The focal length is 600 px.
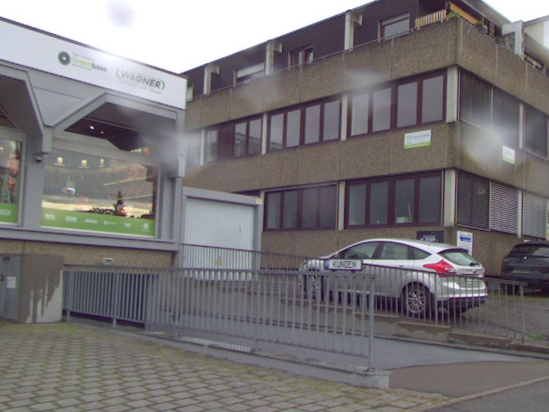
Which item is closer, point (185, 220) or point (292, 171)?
point (185, 220)

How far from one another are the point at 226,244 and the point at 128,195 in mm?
3025

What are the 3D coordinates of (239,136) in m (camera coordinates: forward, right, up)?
(28.56, -1.67, 3.16)

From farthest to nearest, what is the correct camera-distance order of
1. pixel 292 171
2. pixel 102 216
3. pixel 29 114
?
pixel 292 171, pixel 102 216, pixel 29 114

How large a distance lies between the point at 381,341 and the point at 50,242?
7.65 metres

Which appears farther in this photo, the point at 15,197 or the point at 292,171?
the point at 292,171

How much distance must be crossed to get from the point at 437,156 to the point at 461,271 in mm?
10324

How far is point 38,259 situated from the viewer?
1103cm

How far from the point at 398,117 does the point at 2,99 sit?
516 inches

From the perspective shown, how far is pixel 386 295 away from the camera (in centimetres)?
1209

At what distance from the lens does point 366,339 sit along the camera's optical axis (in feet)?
34.8

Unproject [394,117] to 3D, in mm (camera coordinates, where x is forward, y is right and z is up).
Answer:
(21137, 4158, 2912)

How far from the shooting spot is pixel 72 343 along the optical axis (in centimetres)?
852

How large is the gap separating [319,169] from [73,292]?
13307mm

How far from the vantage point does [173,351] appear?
1546 cm

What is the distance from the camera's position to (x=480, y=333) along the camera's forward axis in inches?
373

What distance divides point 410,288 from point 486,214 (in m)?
11.4

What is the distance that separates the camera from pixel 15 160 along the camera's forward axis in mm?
13823

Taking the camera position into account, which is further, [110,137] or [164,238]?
[110,137]

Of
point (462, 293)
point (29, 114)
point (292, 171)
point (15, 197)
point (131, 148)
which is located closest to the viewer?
point (462, 293)

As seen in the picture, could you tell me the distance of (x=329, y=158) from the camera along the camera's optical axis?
75.1ft

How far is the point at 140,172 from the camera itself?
16.5 metres

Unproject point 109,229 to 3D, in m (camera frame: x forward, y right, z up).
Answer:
(14.62, -4.06, -0.57)
